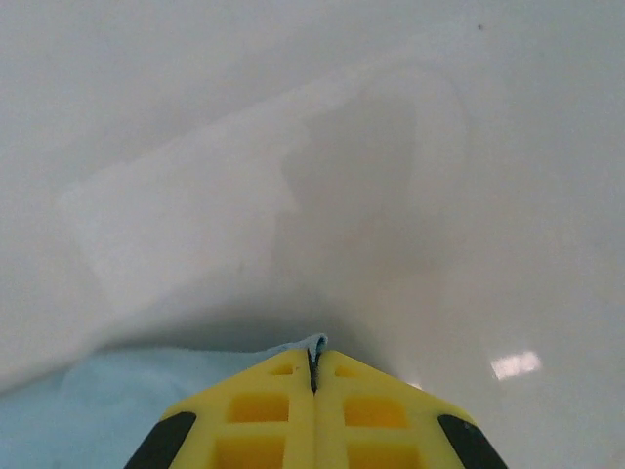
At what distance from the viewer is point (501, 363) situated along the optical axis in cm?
11.2

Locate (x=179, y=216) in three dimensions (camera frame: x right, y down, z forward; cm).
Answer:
(-3.9, -0.5, 11.3)

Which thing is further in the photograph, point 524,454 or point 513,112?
point 524,454

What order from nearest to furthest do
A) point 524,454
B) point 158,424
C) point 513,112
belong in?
point 158,424
point 513,112
point 524,454

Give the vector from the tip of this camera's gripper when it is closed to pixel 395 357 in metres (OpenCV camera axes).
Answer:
(0.024, 0.003, 0.022)

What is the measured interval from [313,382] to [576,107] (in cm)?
9.1

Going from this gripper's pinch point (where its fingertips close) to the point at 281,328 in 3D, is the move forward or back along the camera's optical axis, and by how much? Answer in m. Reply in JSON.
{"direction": "forward", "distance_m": 0.024}

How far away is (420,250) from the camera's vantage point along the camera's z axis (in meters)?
0.107

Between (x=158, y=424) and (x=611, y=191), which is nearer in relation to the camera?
(x=158, y=424)

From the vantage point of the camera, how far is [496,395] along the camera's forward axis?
11.5 centimetres

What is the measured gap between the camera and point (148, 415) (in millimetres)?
127

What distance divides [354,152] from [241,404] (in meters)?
0.067

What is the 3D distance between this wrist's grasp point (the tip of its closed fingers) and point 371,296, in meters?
0.029

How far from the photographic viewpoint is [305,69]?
99 millimetres

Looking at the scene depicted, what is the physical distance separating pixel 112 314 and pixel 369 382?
9.0 centimetres

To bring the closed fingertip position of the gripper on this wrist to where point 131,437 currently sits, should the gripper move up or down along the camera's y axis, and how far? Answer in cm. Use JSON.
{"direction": "down", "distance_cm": 3.6}

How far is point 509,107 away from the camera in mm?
96

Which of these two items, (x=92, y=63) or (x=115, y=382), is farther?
(x=115, y=382)

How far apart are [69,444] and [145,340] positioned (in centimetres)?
5.3

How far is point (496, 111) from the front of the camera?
9.6 cm

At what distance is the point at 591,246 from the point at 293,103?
0.088 metres

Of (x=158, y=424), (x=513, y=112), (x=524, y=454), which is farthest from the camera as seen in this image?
(x=524, y=454)

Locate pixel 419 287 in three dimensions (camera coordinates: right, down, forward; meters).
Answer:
(0.031, 0.015, 0.110)

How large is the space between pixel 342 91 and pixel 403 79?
16mm

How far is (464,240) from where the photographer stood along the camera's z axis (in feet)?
0.344

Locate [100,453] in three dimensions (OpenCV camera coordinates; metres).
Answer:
(-0.075, 0.078, 0.135)

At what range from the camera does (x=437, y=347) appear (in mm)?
113
